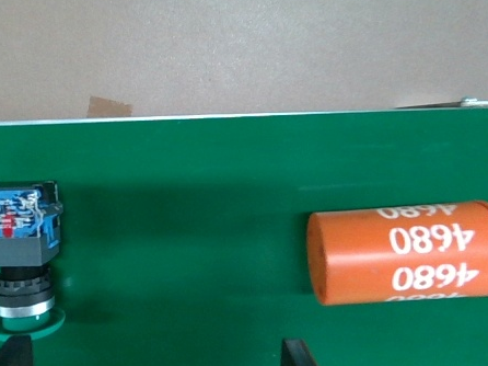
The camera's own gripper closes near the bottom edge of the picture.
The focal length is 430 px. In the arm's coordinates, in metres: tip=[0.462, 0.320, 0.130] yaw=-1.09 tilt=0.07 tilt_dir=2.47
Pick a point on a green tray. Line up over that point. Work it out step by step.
Green tray: pixel (182, 281)
Going straight down, the gripper lands at: (174, 289)
Error right in the picture ~ 0.004 m
Error up in the picture ~ 0.005 m
Picture right, in the arm's axes = (cos(yaw), sin(yaw)) = (cos(-1.09), sin(-1.09)) = (0.462, -0.887)
Picture up, in the arm's axes = (-sin(yaw), cos(yaw)) = (0.887, 0.462)
Move = error right * picture right + error up * picture up = 0.004 * (0.462, -0.887) + 0.005 * (0.887, 0.462) = (0.006, -0.001) m
New position = tip + move = (0.462, 0.320) + (0.006, -0.001) = (0.468, 0.319) m
Length of the move = sqrt(0.006**2 + (-0.001)**2) = 0.006 m
Lined up before the move (within 0.02 m)? 0.006 < 0.02, so yes
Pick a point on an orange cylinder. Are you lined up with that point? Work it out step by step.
Orange cylinder: pixel (446, 249)
Going straight down, the gripper lands at: (174, 289)
Error right in the picture ~ 0.125 m
Error up in the picture ~ 0.031 m
Picture right, in the arm's axes = (cos(yaw), sin(yaw)) = (cos(-1.09), sin(-1.09)) = (0.462, -0.887)
Picture up, in the arm's axes = (-sin(yaw), cos(yaw)) = (0.887, 0.462)
Move = error right * picture right + error up * picture up = 0.125 * (0.462, -0.887) + 0.031 * (0.887, 0.462) = (0.085, -0.097) m
New position = tip + move = (0.462, 0.320) + (0.085, -0.097) = (0.547, 0.223) m
Length of the move = sqrt(0.085**2 + (-0.097)**2) = 0.129 m
Lined up (within 0.02 m)? 0.129 >= 0.02, so no
